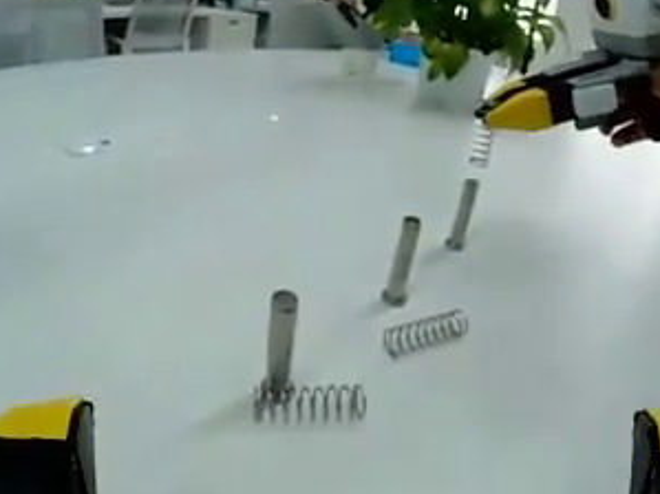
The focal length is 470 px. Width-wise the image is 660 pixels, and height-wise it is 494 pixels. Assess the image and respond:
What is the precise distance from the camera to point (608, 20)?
276 mm

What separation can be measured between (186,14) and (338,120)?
2500 mm

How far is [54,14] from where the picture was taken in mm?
906

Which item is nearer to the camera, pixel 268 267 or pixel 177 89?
pixel 268 267

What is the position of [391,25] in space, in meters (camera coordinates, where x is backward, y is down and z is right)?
(-0.847, -0.439, 0.117)

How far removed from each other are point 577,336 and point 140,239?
310 mm

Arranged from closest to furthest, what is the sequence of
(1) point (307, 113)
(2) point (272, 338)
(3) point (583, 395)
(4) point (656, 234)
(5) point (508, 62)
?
(2) point (272, 338)
(3) point (583, 395)
(4) point (656, 234)
(1) point (307, 113)
(5) point (508, 62)

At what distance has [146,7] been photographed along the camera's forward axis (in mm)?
2438

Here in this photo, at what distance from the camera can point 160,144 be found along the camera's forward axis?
49.3 centimetres

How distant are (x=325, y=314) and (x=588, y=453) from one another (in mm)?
168

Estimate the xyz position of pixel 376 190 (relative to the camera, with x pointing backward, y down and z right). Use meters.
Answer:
(-0.453, -0.055, 0.045)

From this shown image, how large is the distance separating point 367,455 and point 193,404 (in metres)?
0.082

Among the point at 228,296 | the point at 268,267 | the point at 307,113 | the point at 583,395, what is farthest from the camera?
the point at 307,113

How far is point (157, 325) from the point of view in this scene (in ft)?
0.811

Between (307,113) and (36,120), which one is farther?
(307,113)

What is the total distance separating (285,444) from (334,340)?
0.077m

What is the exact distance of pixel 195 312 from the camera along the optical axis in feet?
0.858

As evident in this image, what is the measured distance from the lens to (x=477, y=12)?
0.739 metres

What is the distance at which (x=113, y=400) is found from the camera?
0.642ft

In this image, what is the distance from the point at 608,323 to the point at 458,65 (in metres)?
0.640

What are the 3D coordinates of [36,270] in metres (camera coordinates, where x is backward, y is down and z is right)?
(-0.266, 0.020, -0.195)

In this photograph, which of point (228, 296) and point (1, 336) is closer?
point (1, 336)

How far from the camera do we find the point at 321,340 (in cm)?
25.7
